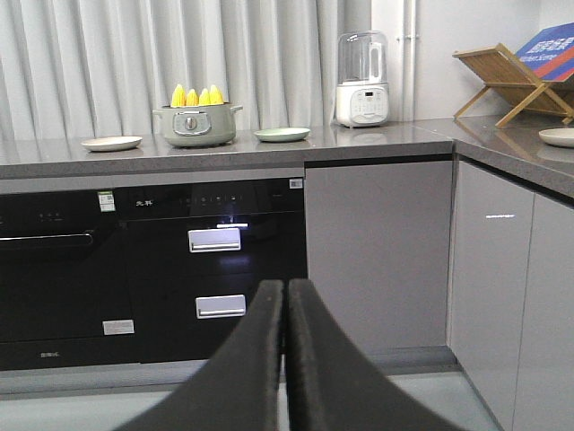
In this image, the depth of point [530, 271] is roughly 0.99 m.
The estimated distance from point [530, 271] to point [332, 176] is 0.59 m.
The camera sees point [227, 261] at a depth of 1.44 m.
